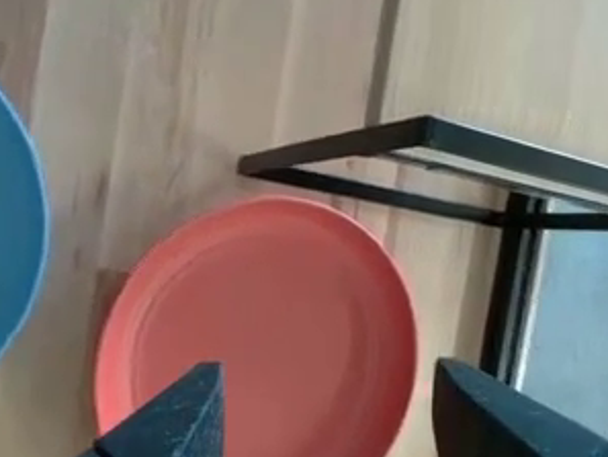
Question: Work out how far point (463, 17) is from the camera's viewpoint. Use millimetres. Tell me briefly.
Answer: The depth is 274mm.

Question: What's the extra depth of point (46, 44) beyond point (514, 80)? Use millimetres. Tell me briefly.
Answer: I'd say 54mm.

Question: More than 570mm between the camera and point (97, 359)? (yes/no)
Answer: no

Question: Please identify which of point (11, 39) and point (514, 371) is nearest the camera. Tell me briefly.
Answer: Point (11, 39).

Question: Estimate the distance between the camera and point (74, 93). Use millimetres. Tell me briefly.
Answer: I'd estimate 348mm.

Question: What distance separates point (514, 371) from point (463, 17)? Use millimetres. Tell me briefly.
Answer: I'd say 286mm.

